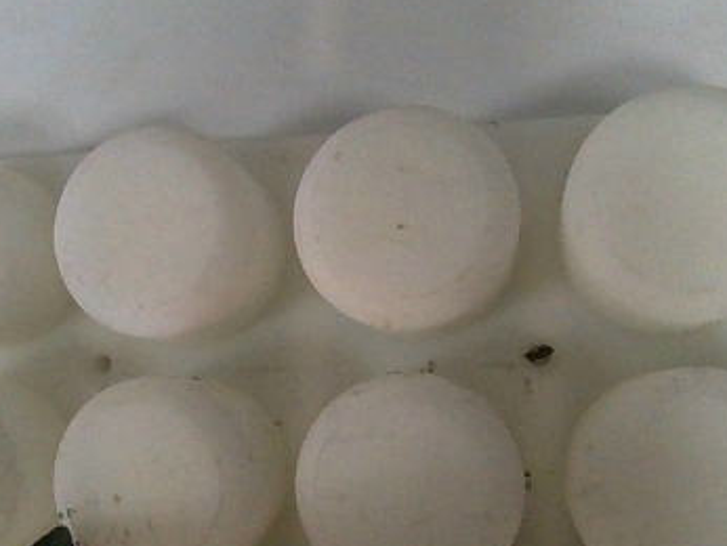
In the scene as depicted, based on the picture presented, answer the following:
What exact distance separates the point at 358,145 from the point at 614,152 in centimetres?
2.7

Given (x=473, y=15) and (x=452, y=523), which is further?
(x=473, y=15)

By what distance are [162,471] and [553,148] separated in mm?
61

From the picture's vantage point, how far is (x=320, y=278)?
0.096 meters

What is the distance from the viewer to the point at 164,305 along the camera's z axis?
0.324ft

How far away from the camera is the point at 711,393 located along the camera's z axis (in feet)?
0.277

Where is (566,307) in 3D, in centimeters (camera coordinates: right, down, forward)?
(2.5, 0.4, 10.3)

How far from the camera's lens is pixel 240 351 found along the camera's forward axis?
109mm

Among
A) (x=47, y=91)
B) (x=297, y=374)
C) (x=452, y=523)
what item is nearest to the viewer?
(x=452, y=523)

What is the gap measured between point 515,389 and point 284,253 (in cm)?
3.4

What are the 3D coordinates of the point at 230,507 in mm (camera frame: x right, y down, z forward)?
(-15, 27, 93)

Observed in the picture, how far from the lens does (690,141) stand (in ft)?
0.292

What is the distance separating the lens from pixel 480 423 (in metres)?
0.090

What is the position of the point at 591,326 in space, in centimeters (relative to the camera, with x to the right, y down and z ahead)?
(2.7, 0.7, 10.2)

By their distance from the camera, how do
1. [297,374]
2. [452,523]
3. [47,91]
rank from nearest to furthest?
[452,523]
[297,374]
[47,91]

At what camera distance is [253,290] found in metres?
0.103

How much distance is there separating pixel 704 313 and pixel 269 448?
5.2 cm

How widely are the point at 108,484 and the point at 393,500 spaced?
0.034m

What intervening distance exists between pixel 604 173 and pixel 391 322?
2.8 centimetres

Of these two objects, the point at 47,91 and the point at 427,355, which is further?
the point at 47,91

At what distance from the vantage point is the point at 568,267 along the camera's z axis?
10.0 cm

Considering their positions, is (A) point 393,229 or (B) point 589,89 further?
(B) point 589,89

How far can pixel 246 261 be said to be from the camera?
10.1 centimetres
